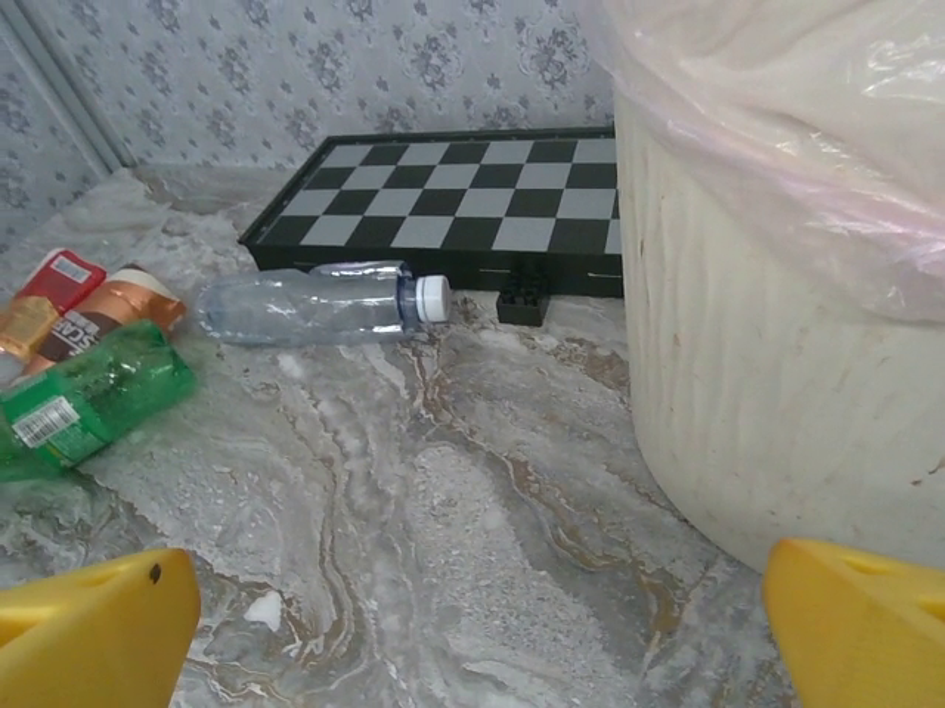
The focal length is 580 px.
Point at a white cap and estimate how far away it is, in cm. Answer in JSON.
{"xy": [434, 295], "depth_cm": 39.0}
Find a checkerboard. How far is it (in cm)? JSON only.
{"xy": [470, 207], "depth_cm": 45.4}
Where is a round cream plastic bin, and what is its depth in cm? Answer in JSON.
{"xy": [789, 406], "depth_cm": 18.0}
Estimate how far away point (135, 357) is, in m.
0.380
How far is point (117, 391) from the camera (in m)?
0.371
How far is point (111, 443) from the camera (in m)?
0.397
